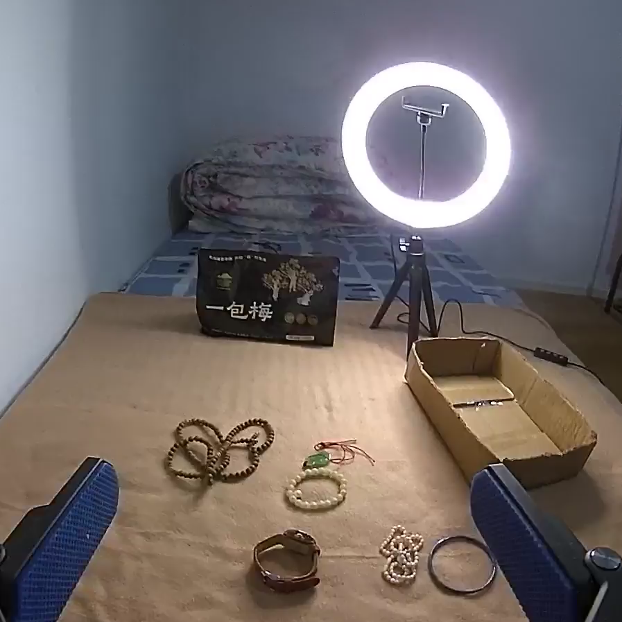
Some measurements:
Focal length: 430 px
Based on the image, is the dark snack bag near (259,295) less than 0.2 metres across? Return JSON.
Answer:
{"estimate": true}
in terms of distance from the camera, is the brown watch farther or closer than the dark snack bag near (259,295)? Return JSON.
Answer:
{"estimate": "closer"}
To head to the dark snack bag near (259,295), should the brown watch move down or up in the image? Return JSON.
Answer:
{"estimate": "up"}
